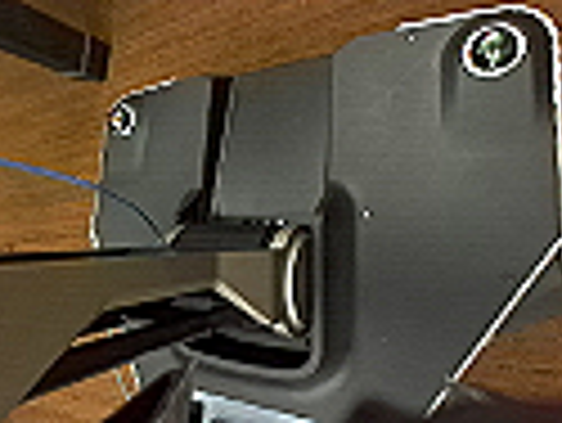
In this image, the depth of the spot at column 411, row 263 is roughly 43.6 centimeters.
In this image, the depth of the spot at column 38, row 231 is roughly 107.0 centimeters.
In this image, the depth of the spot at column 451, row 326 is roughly 41.0 centimeters.
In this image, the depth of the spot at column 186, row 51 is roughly 90.3 centimeters.
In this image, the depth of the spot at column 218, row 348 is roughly 51.4 centimeters.
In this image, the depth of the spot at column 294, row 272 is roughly 41.0 centimeters.
